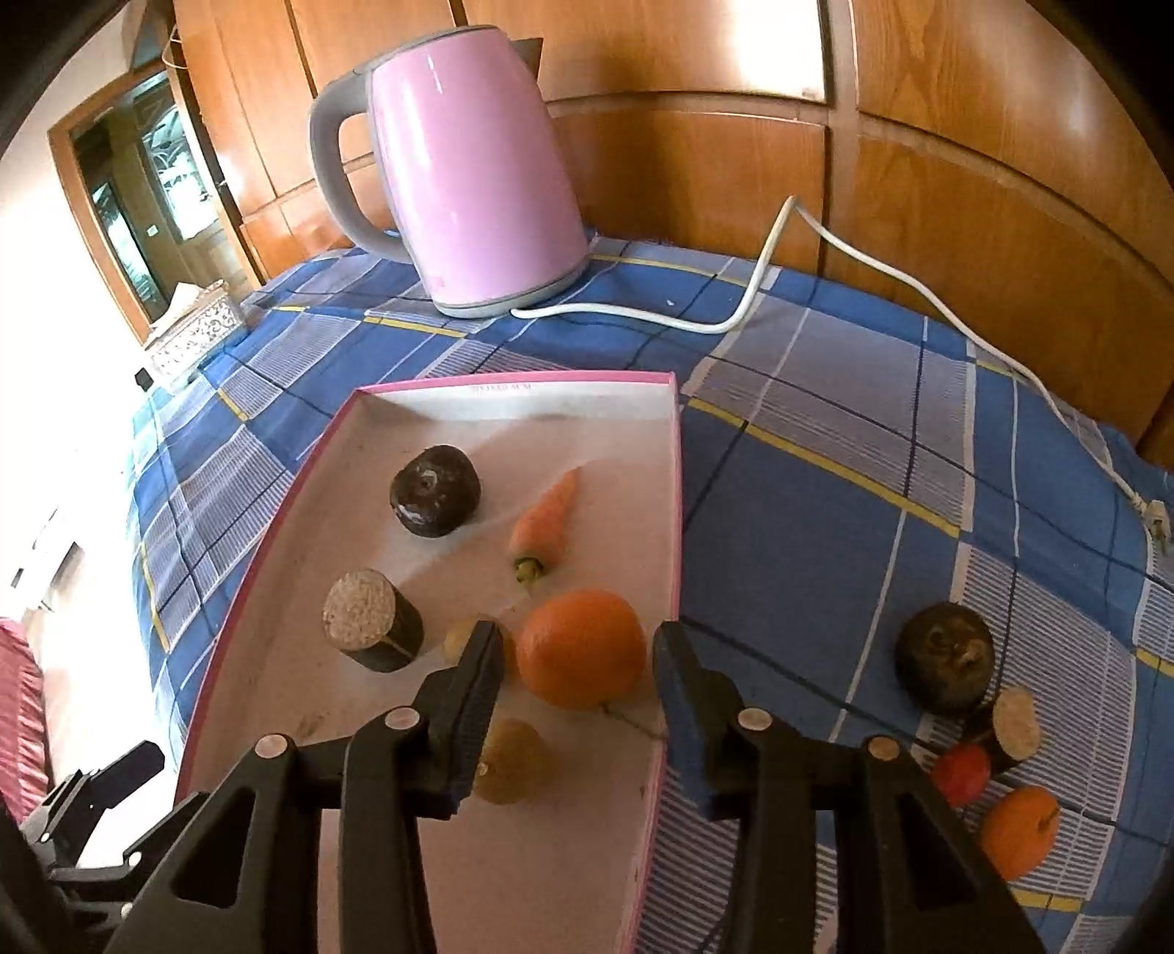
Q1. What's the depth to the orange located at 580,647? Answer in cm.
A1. Maybe 12.5 centimeters.

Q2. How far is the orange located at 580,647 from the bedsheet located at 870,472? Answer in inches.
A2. ~6.7 inches

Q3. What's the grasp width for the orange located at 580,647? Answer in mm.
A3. Best guess: 39 millimeters.

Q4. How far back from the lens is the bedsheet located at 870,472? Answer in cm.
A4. The depth is 19.1 centimeters.

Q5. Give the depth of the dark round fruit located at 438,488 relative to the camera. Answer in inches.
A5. Somewhere near 7.3 inches.

